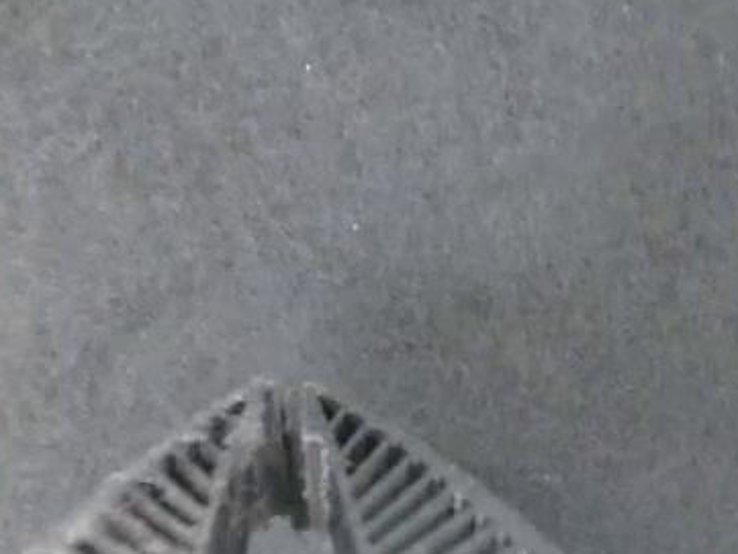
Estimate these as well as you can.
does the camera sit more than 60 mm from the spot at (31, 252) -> Yes.
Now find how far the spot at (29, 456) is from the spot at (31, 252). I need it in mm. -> About 32 mm, straight-line.
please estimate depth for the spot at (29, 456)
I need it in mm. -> Depth: 143 mm.
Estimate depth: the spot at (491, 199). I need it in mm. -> The depth is 151 mm.
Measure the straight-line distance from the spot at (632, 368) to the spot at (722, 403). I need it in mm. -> Around 15 mm.
